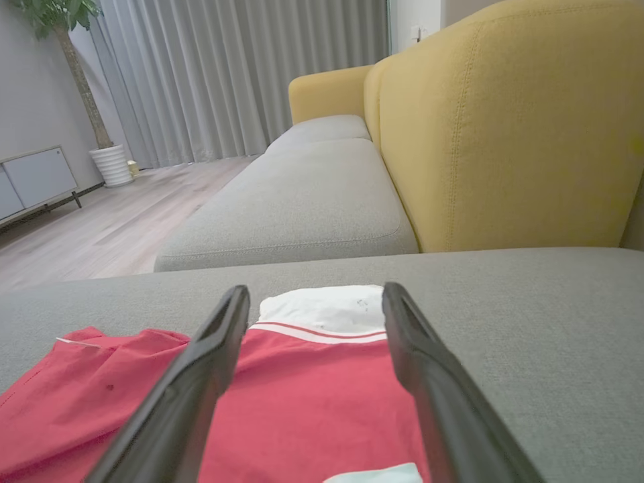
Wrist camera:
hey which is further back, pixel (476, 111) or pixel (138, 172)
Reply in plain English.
My answer is pixel (138, 172).

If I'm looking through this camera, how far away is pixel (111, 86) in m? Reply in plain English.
I'd say 3.64 meters.

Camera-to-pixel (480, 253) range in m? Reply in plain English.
Roughly 0.46 meters.

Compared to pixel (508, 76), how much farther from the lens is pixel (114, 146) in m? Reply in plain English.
Depth difference is 2.78 meters.

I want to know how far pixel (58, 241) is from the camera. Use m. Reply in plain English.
Roughly 1.97 meters from the viewpoint.

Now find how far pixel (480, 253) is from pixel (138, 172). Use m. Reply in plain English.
Somewhere around 4.01 meters.

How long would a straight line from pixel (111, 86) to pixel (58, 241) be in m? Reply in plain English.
About 2.48 meters, straight-line.

